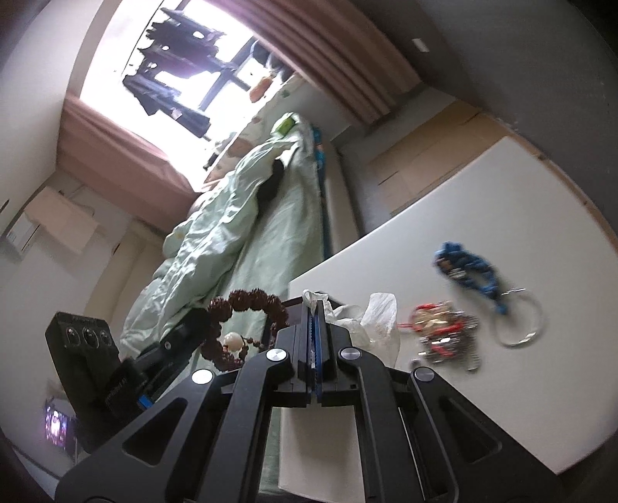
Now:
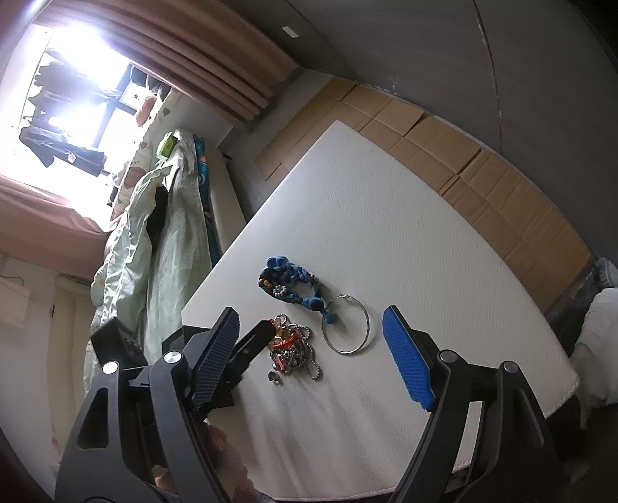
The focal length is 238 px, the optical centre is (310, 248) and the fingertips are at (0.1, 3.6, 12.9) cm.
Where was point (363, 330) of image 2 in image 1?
[530, 325]
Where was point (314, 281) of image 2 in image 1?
[493, 272]
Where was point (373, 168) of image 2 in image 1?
[547, 189]
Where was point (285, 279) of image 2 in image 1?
[460, 265]
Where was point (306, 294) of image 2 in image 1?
[482, 283]
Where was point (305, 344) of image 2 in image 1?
[467, 334]
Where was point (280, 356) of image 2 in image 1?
[436, 344]
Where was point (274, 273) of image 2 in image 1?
[452, 256]
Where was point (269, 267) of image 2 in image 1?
[446, 250]
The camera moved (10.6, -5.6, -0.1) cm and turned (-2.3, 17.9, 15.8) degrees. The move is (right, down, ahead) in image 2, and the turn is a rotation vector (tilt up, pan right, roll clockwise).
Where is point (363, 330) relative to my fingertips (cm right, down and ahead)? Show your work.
Same point in image 1: (530, 325)
Lens distortion: significant, but it mostly cancels in the depth
Corrected for the turn = (530, 325) rotated by (2.3, -17.9, -15.8) degrees = (428, 260)
Shift in y = 260 − 330 = -70 px
Pixels from centre = 260 − 248 = 12 px
Depth = (focal length × move down − pixels from centre × move ahead) / shift = (238 × (-5.6) − 12 × (-0.1)) / (-70) = (-1332.8 − (-1.2)) / (-70) = -1331.6 / (-70) = 19.0 cm
Right of the camera ≈ 4.5 cm
Down from the camera ≈ 7.0 cm
Offset = (right, down, depth) − fingertips = (4.5, 7.0, 19.0) − (0.1, 3.6, 12.9) = (4.4, 3.4, 6.1) cm
Between the fingers? no
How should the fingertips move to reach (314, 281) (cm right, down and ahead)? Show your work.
Same point in image 1: (493, 272)
Lens distortion: too large to triangulate
Estimated depth ≈ 22.1 cm
Right of the camera = (x − centre x) × depth / focal length = (314 − 310) × 22.1 / 238 = 0.4 cm
Down from the camera = (y − centre y) × depth / focal length = (281 − 248) × 22.1 / 238 = 3.1 cm
Offset = (right, down, depth) − fingertips = (0.4, 3.1, 22.1) − (0.1, 3.6, 12.9) = (0.3, -0.5, 9.2) cm
Between the fingers? no
